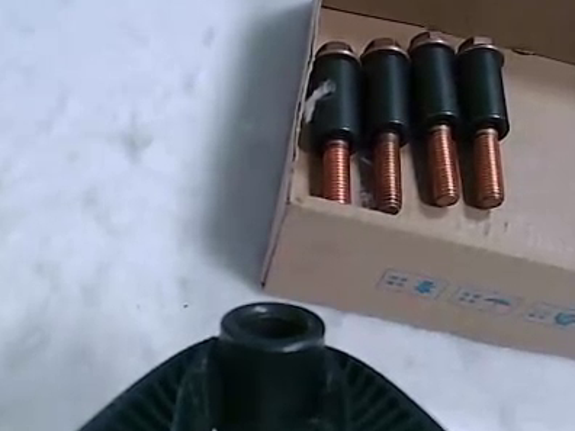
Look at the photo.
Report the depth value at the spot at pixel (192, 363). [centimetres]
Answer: 12.1
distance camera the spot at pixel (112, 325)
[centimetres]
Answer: 19.7
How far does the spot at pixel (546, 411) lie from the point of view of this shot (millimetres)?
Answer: 201
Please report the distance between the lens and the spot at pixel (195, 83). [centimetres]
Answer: 25.9
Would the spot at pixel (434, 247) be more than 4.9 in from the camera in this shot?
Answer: yes
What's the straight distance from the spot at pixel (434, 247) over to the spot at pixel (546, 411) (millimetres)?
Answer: 74
